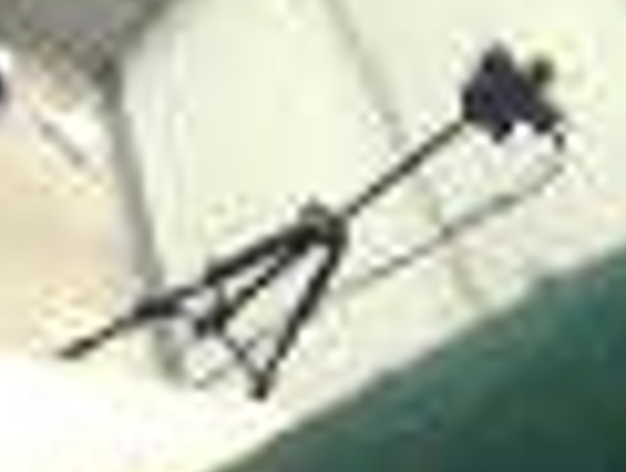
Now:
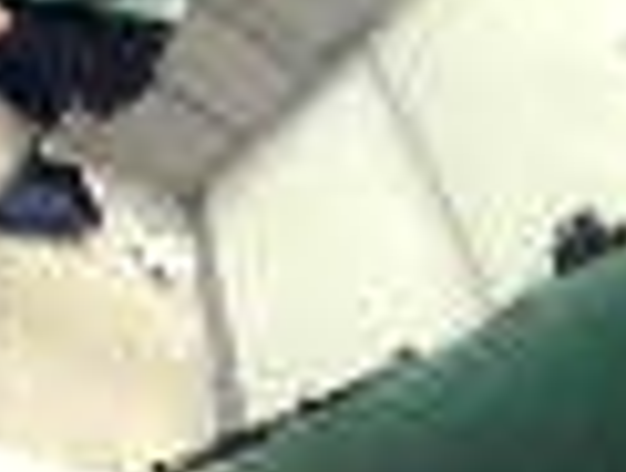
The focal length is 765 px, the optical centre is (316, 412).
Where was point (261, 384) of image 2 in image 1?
[179, 251]
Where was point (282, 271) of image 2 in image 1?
[195, 130]
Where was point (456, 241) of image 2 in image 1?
[377, 94]
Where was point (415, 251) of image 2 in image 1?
[335, 107]
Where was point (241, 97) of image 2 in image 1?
out of view
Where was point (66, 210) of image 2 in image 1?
out of view
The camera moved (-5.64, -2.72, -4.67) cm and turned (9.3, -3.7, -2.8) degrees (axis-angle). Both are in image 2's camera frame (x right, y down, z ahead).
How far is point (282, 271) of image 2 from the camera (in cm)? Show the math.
Same point in image 1: (195, 130)
Lens distortion: too large to triangulate
Estimated depth: about 223.5 cm
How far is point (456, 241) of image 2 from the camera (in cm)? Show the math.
Same point in image 1: (377, 94)
Lens distortion: too large to triangulate
Estimated depth: about 182.0 cm
